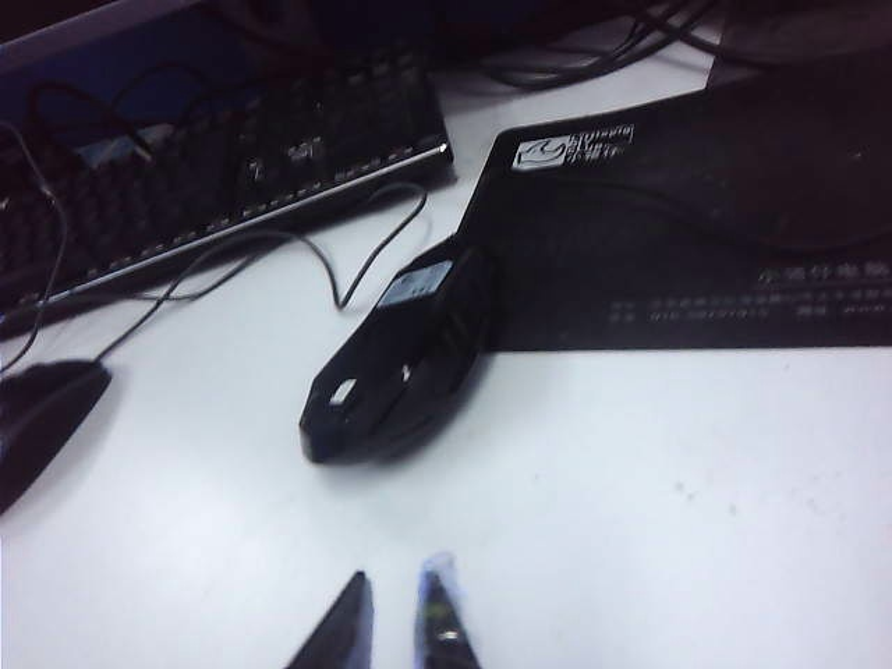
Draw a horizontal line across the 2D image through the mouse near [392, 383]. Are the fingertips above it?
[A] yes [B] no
[B] no
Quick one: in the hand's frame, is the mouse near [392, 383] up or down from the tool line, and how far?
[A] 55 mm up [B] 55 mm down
[B] 55 mm down
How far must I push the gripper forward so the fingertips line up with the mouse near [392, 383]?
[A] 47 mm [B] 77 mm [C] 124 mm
[C] 124 mm
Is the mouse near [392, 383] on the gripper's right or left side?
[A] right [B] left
[B] left
